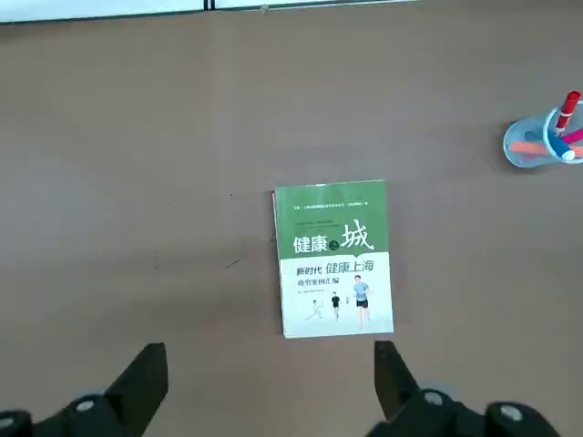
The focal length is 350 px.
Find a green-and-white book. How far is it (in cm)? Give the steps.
Pixel: (333, 260)
Endpoints: (329, 184), (337, 335)
Span in pixels = √((337 − 329)² + (335 − 184)²) = 151 px
True span ≈ 23.9 cm
Depth = focal length × true span / span in pixels = 350 × 23.9 / 151 = 55.4 cm
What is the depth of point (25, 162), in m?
0.578
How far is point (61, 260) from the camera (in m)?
0.585
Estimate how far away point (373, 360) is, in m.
0.603
